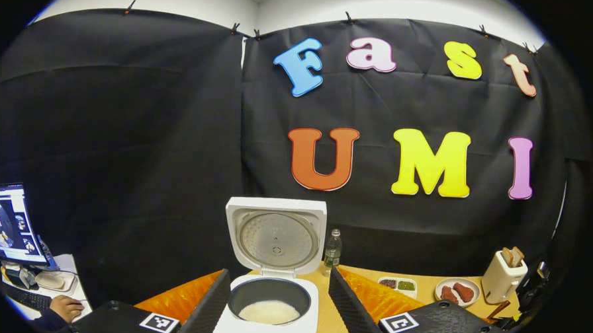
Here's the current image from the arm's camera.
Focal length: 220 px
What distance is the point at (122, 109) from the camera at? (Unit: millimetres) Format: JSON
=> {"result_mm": 561}
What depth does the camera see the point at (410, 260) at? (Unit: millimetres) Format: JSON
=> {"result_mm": 688}
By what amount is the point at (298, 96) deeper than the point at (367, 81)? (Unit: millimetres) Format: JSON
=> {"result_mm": 125}
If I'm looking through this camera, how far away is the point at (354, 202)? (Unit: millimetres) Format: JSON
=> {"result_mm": 794}
